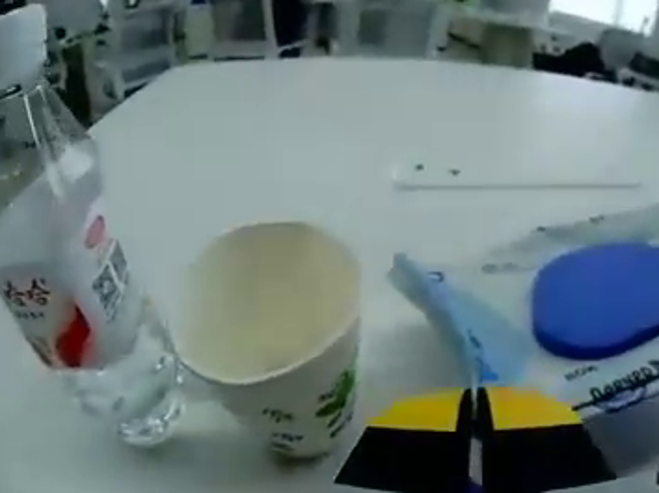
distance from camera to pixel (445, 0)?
Somewhere near 111.8 inches.

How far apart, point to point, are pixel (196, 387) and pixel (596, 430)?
Estimated: 7.9 inches.

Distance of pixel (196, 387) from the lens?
Depth: 7.5 inches.

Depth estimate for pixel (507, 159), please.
It's about 15.3 inches away.

